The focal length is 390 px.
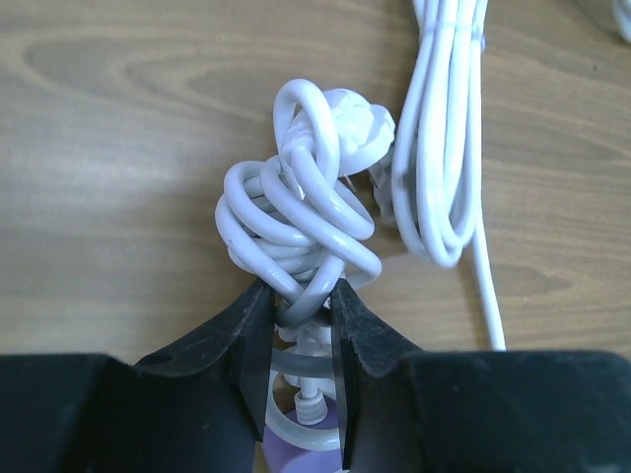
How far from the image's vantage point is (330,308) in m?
0.140

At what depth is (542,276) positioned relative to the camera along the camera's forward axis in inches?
8.81

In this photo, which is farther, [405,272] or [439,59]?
[405,272]

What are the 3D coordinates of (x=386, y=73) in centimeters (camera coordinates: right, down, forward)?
(3.3, -8.0, 18.2)

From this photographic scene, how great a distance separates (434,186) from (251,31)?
0.330ft

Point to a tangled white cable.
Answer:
(296, 217)

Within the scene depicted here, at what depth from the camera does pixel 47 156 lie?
0.476ft

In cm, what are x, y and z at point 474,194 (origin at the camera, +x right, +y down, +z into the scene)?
(6.4, -2.0, 15.8)

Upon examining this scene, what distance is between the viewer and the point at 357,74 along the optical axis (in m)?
0.178

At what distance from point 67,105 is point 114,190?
0.035 metres

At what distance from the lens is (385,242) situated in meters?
0.191

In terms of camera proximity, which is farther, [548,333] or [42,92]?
[548,333]

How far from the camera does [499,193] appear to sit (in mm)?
208

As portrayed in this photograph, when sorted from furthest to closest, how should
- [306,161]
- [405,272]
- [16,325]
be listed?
[405,272] → [16,325] → [306,161]

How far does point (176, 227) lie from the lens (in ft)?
0.531

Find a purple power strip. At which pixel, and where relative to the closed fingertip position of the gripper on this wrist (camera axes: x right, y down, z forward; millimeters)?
(296, 445), offset (-3, 68, 8)

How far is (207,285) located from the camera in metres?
0.168

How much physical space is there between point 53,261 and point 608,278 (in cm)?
30.1

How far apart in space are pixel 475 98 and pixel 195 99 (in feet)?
0.374
